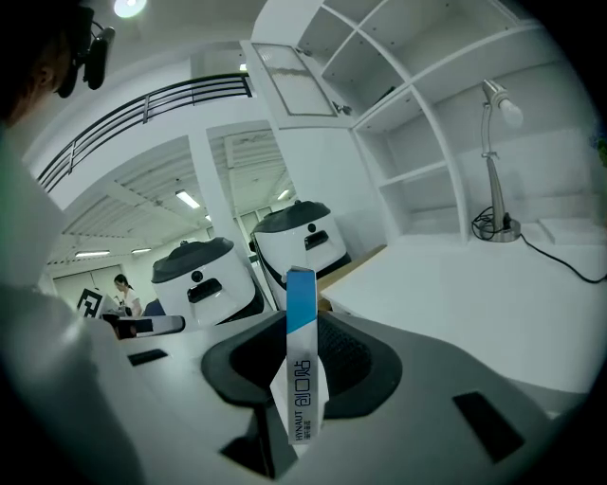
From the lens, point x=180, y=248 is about two feet away.
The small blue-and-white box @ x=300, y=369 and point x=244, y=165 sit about eleven feet from each other.
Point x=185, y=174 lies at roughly seven feet from the camera.
